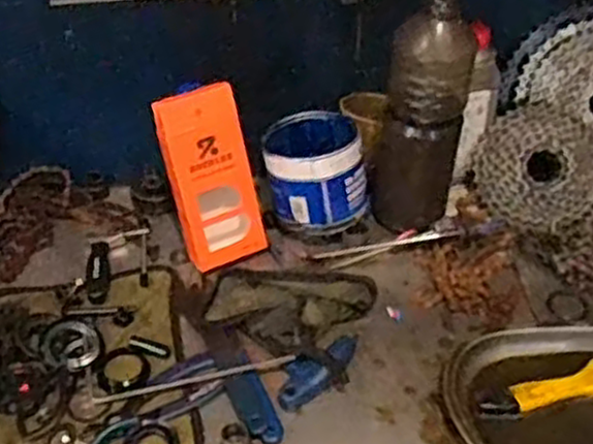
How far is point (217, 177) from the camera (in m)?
0.77
